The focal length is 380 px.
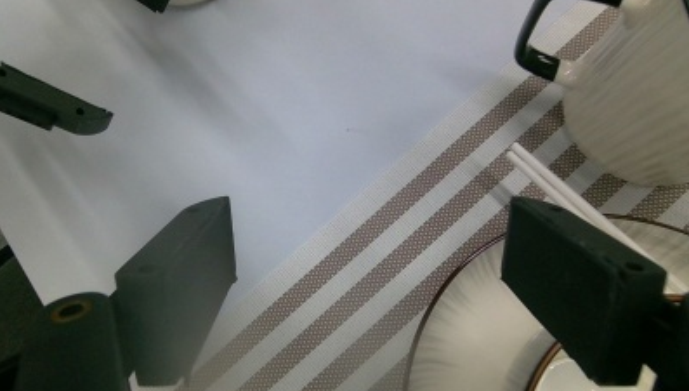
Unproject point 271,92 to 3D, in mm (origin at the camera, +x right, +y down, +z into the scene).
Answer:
(-47, -66, 243)

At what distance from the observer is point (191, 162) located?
0.24 m

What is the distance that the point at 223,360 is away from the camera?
0.21 meters

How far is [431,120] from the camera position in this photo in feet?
0.75

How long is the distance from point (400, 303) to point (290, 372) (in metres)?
0.07

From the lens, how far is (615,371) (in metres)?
0.07

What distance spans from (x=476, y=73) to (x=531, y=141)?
0.05 metres

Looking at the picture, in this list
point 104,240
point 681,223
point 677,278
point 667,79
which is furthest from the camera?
point 104,240

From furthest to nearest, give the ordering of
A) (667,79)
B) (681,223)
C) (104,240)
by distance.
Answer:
(104,240), (681,223), (667,79)

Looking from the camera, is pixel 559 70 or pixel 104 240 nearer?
pixel 559 70

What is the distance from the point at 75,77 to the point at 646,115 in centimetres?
33.8

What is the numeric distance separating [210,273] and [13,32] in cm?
32.9

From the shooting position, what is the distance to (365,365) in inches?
8.01

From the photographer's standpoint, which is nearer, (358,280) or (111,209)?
(358,280)

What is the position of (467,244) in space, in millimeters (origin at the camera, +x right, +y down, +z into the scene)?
(68, 27, 211)

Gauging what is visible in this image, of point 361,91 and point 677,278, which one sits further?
point 361,91

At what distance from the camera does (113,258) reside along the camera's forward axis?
0.23m

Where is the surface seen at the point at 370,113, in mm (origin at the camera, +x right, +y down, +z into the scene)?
(16, -50, 233)

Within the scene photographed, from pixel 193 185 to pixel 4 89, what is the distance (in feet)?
0.36

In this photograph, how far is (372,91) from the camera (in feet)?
0.78

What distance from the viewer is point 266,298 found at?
0.22m

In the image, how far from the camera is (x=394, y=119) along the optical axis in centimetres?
23.1
